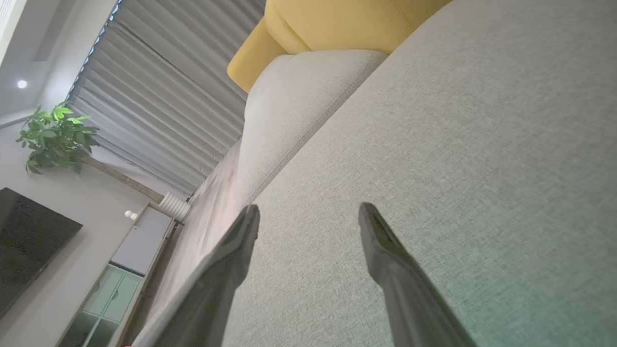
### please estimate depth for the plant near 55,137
2.5 m

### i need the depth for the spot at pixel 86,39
2.9 m

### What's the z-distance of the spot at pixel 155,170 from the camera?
3.7 m

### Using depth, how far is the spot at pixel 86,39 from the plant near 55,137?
1.3 m

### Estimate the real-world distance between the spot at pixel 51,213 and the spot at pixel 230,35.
2.8 m

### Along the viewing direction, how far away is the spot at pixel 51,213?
2.2 m

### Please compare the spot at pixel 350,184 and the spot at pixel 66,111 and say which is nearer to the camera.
the spot at pixel 350,184

